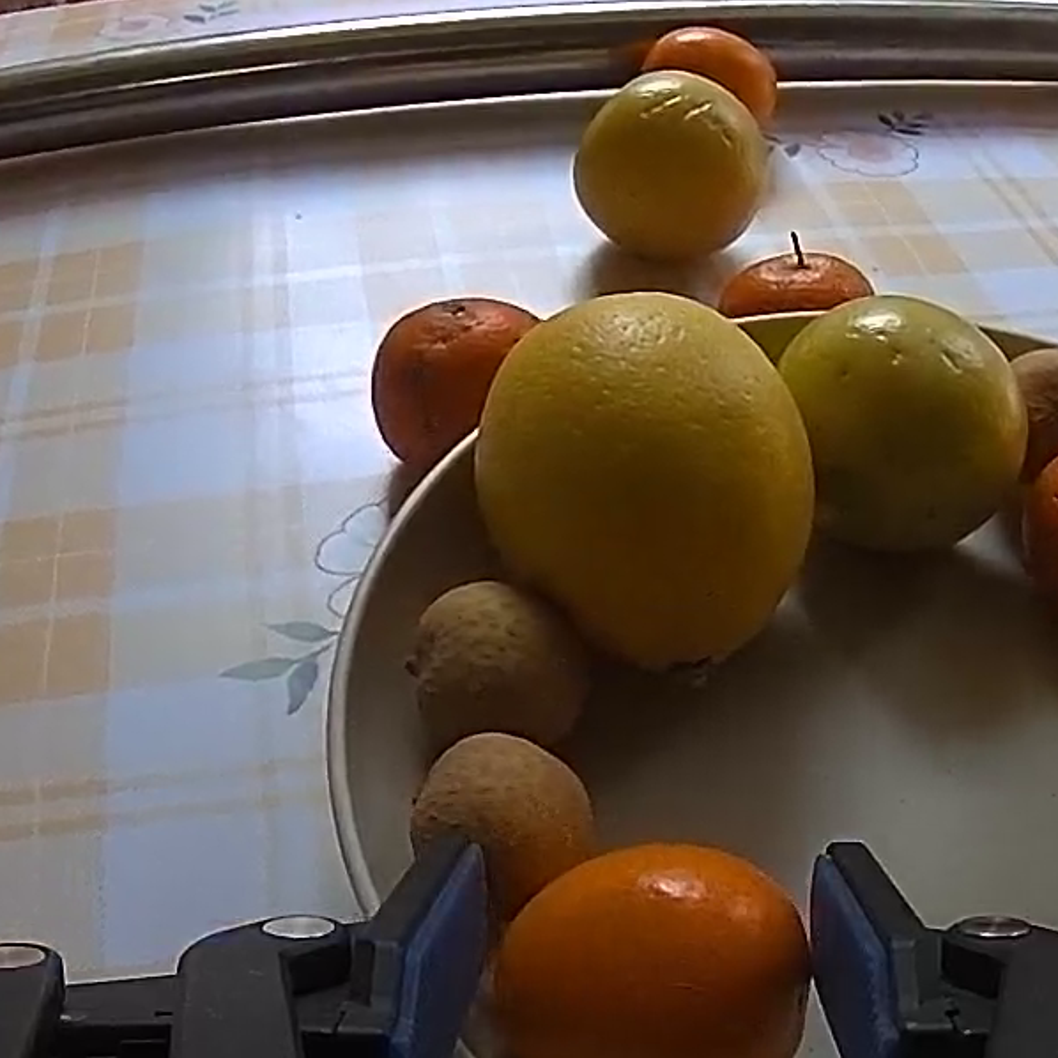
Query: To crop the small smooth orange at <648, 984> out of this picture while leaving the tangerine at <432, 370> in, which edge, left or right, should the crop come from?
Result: right
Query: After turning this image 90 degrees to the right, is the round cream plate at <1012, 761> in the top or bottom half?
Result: bottom
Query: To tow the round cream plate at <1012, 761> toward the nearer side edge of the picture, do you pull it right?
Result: yes
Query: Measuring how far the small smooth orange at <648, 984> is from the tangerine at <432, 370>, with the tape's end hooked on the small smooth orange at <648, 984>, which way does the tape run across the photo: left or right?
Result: left
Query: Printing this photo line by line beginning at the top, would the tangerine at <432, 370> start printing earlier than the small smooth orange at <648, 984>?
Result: yes
